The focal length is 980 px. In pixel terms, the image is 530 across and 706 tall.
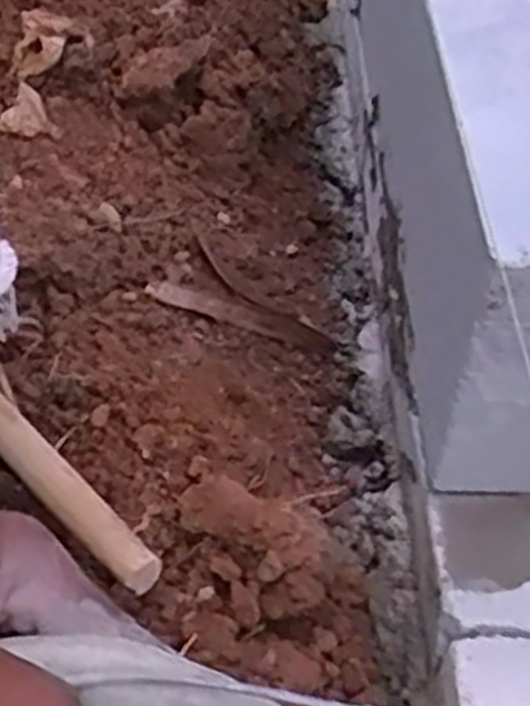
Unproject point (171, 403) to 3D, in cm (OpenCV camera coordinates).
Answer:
(-6.5, 3.5, 68.1)

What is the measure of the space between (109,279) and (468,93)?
29.9 cm

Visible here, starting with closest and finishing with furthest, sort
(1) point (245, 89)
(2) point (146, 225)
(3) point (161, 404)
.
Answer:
(3) point (161, 404), (2) point (146, 225), (1) point (245, 89)

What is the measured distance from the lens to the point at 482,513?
24.59 inches

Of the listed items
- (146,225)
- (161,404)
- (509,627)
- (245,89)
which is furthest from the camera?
(245,89)

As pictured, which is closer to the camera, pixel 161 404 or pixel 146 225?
pixel 161 404

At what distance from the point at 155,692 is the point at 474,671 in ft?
1.09

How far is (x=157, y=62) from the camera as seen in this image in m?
0.87

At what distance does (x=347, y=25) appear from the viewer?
3.626ft

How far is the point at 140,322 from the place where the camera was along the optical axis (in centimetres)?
72.1

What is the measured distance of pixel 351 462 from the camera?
2.524 ft

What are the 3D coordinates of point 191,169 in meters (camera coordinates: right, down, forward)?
(-0.065, -0.163, 0.861)

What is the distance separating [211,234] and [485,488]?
31.6 cm

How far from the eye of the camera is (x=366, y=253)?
906mm

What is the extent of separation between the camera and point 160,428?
653mm

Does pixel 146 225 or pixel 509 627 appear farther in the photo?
pixel 146 225

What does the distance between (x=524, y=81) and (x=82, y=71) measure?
441 mm

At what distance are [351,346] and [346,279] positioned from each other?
0.10 metres

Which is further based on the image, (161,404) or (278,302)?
(278,302)

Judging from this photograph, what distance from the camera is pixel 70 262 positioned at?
0.71 metres

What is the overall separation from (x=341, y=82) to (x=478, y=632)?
69.0cm

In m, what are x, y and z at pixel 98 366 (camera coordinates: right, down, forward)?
(-0.118, 0.009, 0.689)

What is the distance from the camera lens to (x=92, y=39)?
897 millimetres
